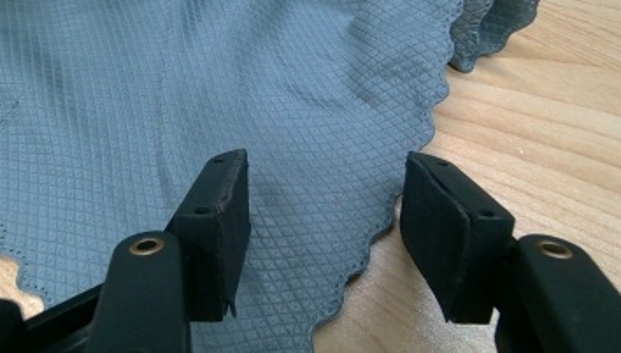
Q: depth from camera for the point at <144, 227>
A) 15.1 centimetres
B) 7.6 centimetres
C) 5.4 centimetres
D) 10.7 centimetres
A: D
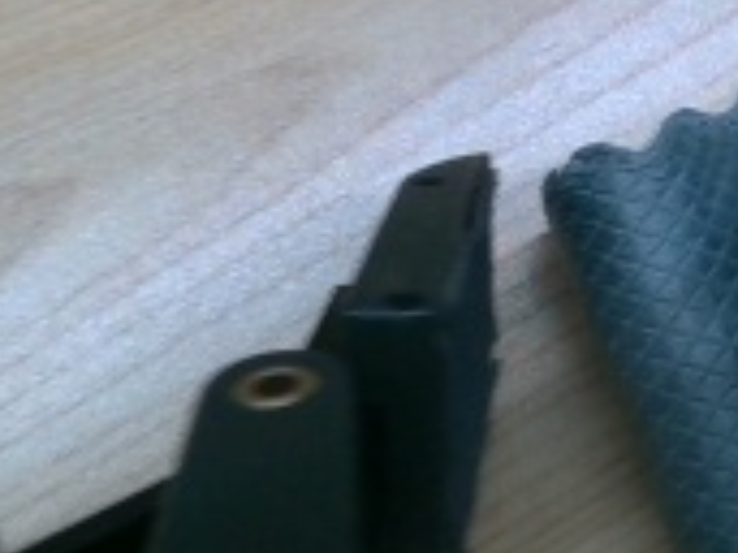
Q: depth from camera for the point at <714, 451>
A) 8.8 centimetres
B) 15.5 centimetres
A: A
